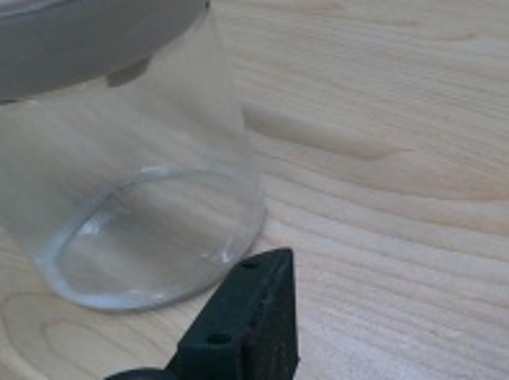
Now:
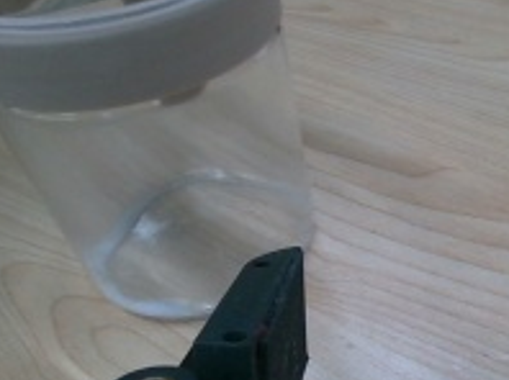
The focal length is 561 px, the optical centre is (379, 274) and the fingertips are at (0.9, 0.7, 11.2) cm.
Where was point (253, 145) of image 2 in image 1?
[195, 130]
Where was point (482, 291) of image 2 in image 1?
[432, 270]
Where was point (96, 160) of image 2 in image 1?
[31, 151]
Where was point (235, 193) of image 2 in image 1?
[185, 182]
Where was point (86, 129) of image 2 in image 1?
[15, 119]
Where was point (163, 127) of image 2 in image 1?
[98, 113]
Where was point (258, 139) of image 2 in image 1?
[200, 124]
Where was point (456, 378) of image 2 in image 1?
[404, 357]
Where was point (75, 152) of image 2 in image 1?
[7, 144]
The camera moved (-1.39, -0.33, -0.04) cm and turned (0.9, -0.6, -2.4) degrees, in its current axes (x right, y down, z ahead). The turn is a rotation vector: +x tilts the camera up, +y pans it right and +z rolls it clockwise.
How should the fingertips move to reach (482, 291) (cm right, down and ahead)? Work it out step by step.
In image 1: (432, 270)
Lens distortion: small
With the camera's turn undone = (432, 270) rotated by (-0.9, 0.6, 2.4) degrees = (438, 281)
Parallax in x = 438 - 482 = -44 px
Pixels from centre = 438 - 379 = 59 px
Depth = (focal length · move right - pixels from centre · move ahead) / parallax = (561 · (-1.39) - 59 · (-0.04)) / (-44) = (-779.79 - (-2.36)) / (-44) = -777.43 / (-44) = 17.7 cm
Right of the camera = (x - centre x) · depth / focal length = (482 - 379) · 17.7 / 561 = 3.2 cm
Down from the camera = (y - centre y) · depth / focal length = (291 - 274) · 17.7 / 561 = 0.5 cm
Offset = (right, down, depth) - fingertips = (3.2, 0.5, 17.7) - (0.9, 0.7, 11.2) = (2.3, -0.2, 6.5) cm
Between the fingers? no
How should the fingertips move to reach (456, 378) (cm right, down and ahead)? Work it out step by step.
In image 1: (404, 357)
Lens distortion: small
With the camera's turn undone = (404, 357) rotated by (-0.9, 0.6, 2.4) degrees = (406, 367)
Parallax in x = 406 - 456 = -50 px
Pixels from centre = 406 - 379 = 27 px
Depth = (focal length · move right - pixels from centre · move ahead) / parallax = (561 · (-1.39) - 27 · (-0.04)) / (-50) = (-779.79 - (-1.08)) / (-50) = -778.71 / (-50) = 15.6 cm
Right of the camera = (x - centre x) · depth / focal length = (456 - 379) · 15.6 / 561 = 2.1 cm
Down from the camera = (y - centre y) · depth / focal length = (378 - 274) · 15.6 / 561 = 2.9 cm
Offset = (right, down, depth) - fingertips = (2.1, 2.9, 15.6) - (0.9, 0.7, 11.2) = (1.2, 2.2, 4.4) cm
Between the fingers? no
